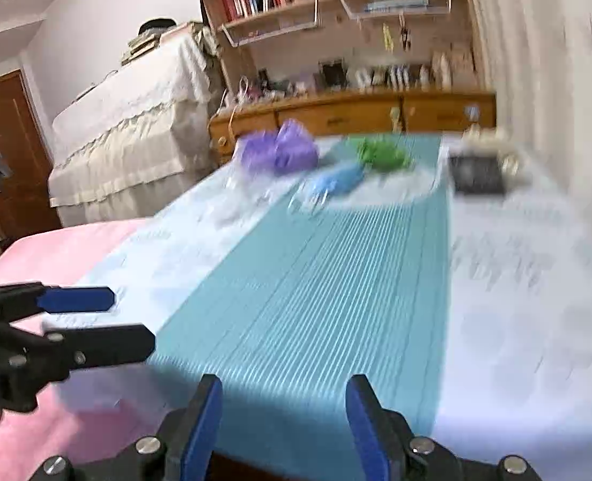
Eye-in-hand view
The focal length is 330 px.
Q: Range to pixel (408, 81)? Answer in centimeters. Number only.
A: 135.3
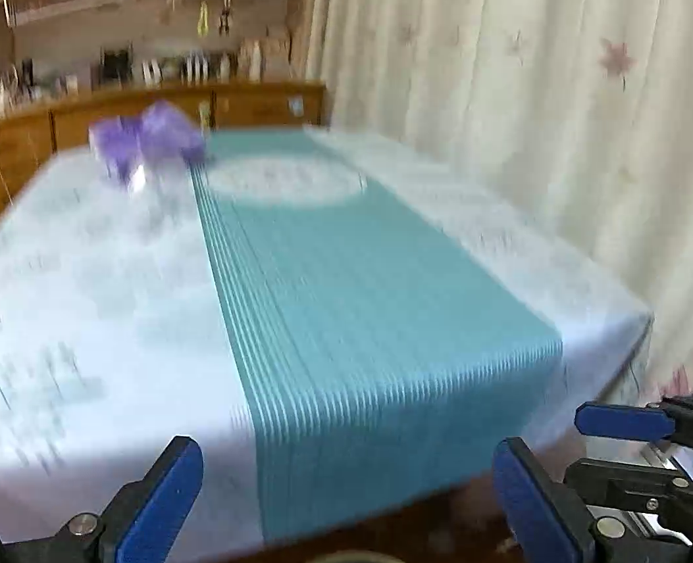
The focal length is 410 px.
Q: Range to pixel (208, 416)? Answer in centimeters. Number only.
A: 17.5
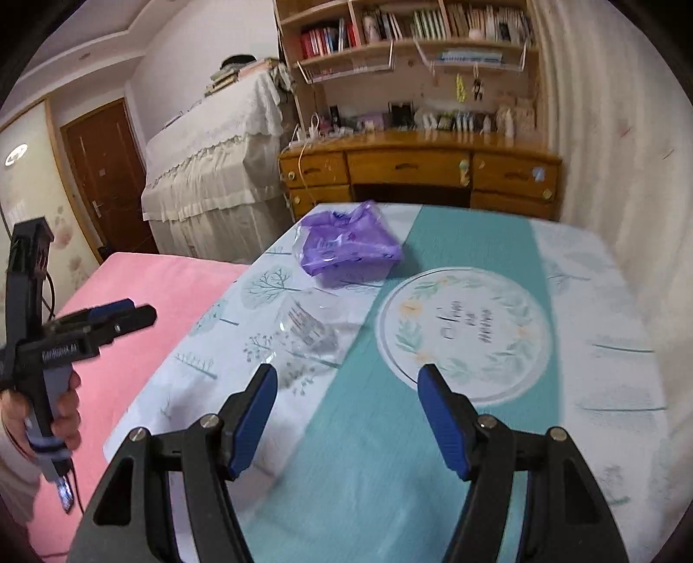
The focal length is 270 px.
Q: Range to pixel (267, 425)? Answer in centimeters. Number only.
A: 22.3
